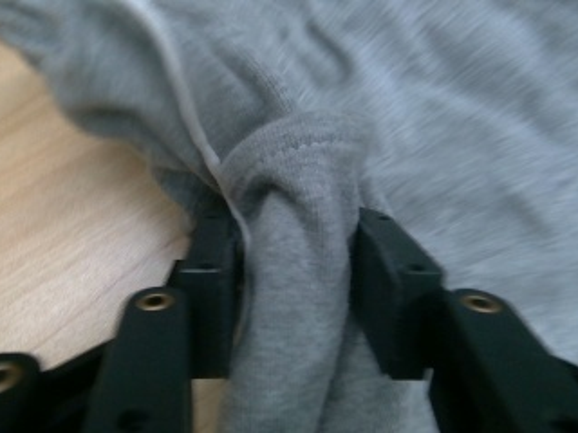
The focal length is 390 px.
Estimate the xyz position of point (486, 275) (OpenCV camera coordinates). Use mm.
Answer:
(53, 16, 110)

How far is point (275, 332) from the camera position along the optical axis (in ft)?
0.266

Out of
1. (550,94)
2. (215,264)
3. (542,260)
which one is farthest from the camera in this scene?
(550,94)

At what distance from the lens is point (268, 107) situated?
0.100 m

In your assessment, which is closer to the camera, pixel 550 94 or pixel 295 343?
pixel 295 343

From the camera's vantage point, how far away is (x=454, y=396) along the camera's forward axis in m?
0.065

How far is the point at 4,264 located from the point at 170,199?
2.29 inches

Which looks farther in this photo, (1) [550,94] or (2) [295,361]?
(1) [550,94]

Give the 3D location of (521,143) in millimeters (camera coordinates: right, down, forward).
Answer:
(76, -24, 136)

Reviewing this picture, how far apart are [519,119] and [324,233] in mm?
98

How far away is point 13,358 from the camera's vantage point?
55 mm

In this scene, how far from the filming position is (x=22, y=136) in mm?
137

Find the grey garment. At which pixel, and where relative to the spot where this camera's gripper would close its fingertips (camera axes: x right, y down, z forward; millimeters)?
[306,181], offset (4, -14, -24)

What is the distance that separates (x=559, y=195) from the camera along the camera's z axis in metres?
0.124

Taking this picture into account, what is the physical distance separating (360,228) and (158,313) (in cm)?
5.0

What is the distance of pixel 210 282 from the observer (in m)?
0.072

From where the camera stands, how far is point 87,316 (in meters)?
0.115

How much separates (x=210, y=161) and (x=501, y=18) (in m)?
0.146
